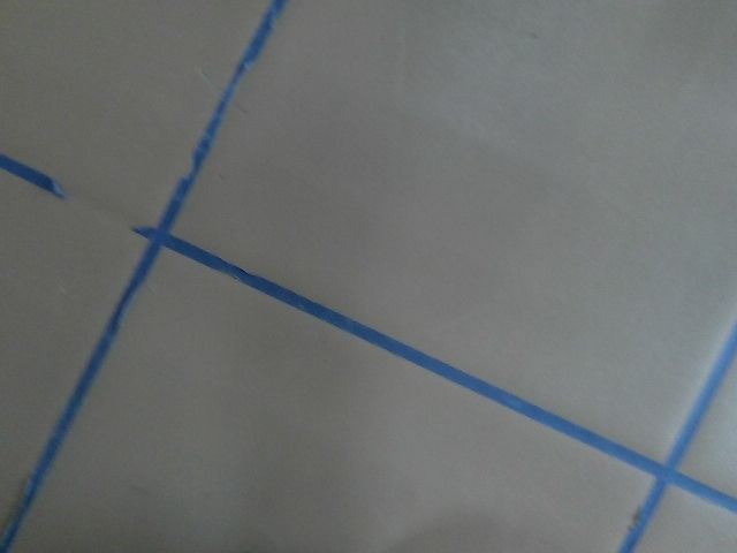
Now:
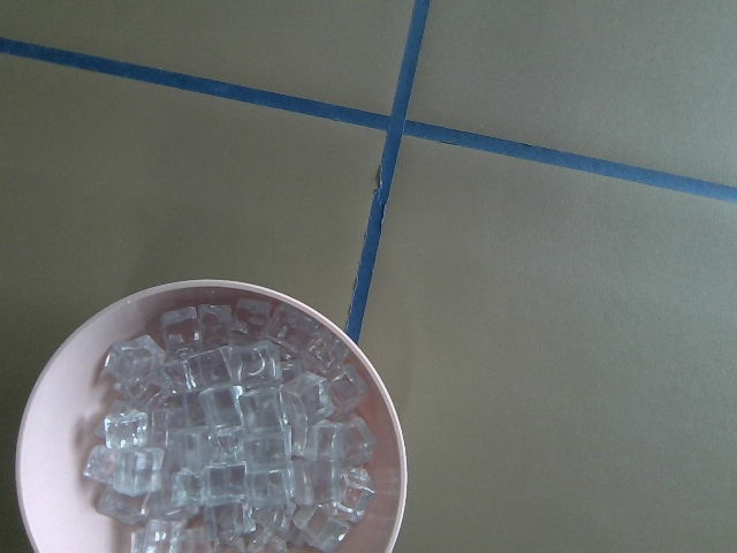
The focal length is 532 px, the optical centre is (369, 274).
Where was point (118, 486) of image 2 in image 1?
out of view
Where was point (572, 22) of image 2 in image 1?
out of view
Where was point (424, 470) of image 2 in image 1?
out of view
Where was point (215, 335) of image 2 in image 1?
out of view
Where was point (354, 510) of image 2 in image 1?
out of view
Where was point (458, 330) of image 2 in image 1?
out of view
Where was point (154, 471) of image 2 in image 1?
out of view
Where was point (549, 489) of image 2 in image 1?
out of view
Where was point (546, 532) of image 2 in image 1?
out of view
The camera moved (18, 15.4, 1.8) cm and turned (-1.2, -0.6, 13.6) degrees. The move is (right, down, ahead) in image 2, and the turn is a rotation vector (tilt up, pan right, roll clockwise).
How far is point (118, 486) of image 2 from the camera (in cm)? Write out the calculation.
Match in image 1: out of view, so can't triangulate
Estimated depth ≈ 31.1 cm
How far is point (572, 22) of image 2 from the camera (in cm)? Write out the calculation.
Match in image 1: out of view, so can't triangulate
Estimated depth ≈ 35.5 cm
